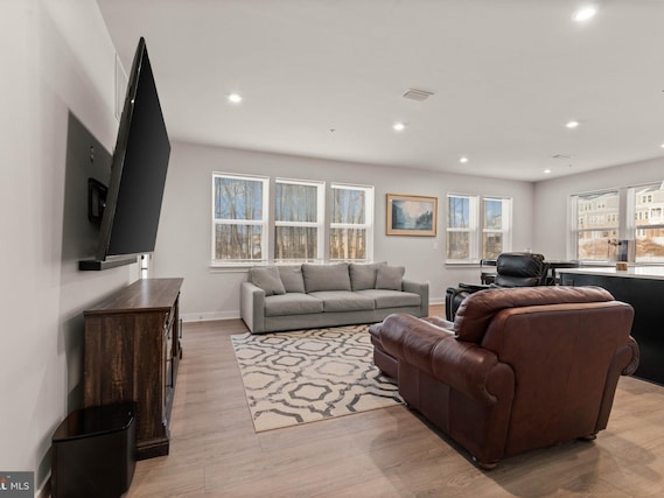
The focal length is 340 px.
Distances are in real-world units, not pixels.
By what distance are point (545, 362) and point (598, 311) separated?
39cm

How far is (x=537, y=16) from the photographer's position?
7.01 feet

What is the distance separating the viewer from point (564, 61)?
2.64 metres

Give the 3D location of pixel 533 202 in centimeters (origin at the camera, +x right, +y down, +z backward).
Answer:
(435, -101, -738)

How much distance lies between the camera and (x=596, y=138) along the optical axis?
177 inches

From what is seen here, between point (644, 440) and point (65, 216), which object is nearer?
point (65, 216)

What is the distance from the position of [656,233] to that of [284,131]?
237 inches

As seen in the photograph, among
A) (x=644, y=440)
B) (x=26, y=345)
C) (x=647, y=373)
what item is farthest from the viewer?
(x=647, y=373)

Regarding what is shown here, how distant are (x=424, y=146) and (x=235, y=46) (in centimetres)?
319

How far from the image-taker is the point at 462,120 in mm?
3916

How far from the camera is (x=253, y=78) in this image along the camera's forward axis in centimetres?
291

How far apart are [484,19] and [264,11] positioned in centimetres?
139

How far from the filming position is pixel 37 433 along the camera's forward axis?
55.1 inches

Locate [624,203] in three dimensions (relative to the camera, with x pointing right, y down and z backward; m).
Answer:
(4.94, -0.77, -5.80)

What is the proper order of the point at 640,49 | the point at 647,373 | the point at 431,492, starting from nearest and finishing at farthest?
the point at 431,492 < the point at 640,49 < the point at 647,373

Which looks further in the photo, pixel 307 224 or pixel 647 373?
pixel 307 224

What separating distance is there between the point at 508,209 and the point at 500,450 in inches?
258

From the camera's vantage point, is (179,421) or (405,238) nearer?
(179,421)

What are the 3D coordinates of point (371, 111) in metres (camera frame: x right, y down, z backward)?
(0.42, -1.47, -3.63)

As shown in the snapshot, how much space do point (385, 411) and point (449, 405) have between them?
567 millimetres

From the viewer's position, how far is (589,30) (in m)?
2.27

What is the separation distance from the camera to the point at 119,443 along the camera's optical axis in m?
1.45

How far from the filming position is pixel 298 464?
1720mm
